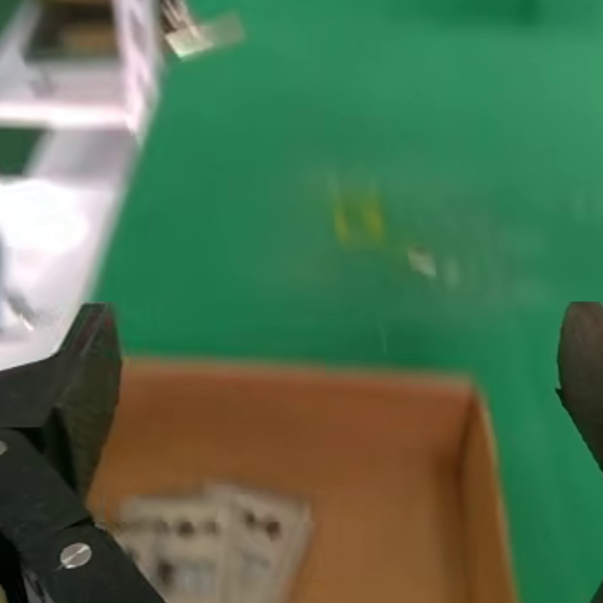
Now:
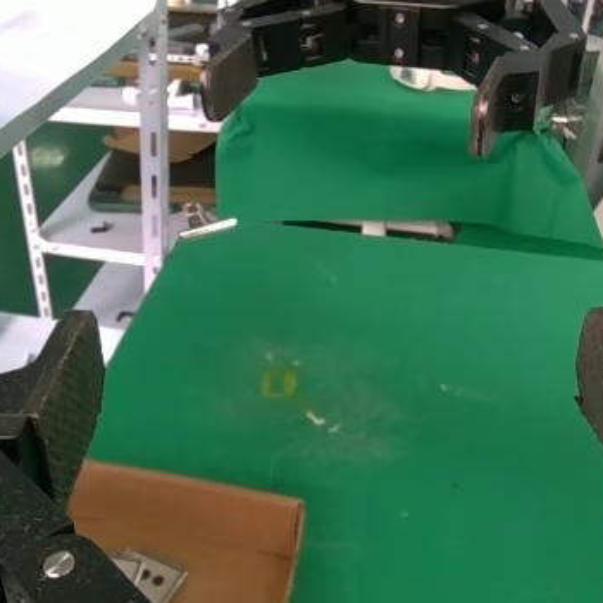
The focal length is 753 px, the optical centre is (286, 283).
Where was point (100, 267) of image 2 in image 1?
[45, 136]
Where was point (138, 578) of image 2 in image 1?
[243, 529]
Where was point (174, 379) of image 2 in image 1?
[214, 233]
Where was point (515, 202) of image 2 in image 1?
out of view
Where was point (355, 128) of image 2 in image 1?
out of view
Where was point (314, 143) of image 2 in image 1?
out of view
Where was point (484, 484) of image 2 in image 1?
out of view
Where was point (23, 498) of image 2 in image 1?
on the gripper
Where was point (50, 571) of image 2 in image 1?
on the gripper
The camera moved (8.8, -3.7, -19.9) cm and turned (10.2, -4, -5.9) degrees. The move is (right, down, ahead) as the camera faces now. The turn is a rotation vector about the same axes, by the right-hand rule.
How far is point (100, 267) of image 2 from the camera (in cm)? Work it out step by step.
In image 1: (45, 136)
Lens distortion: small
Without the rotation = (45, 136) rotated by (-10.2, 4, 5.9) degrees = (115, 253)
Disparity in x = 115 - 100 = 15 px
Pixels from centre = 115 - 286 = -171 px
Depth = (focal length × move right - pixels from centre × move ahead) / disparity = (753 × 8.8 - (-171) × (-19.9)) / 15 = (6626.4 - 3402.9) / 15 = 3223.5 / 15 = 214.9 cm
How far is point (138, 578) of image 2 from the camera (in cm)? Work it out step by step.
In image 1: (243, 529)
Lens distortion: small
Without the rotation = (243, 529) rotated by (-10.2, 4, 5.9) degrees = (260, 684)
Disparity in x = 260 - 138 = 122 px
Pixels from centre = 260 - 286 = -26 px
Depth = (focal length × move right - pixels from centre × move ahead) / disparity = (753 × 8.8 - (-26) × (-19.9)) / 122 = (6626.4 - 517.4) / 122 = 6109 / 122 = 50.1 cm
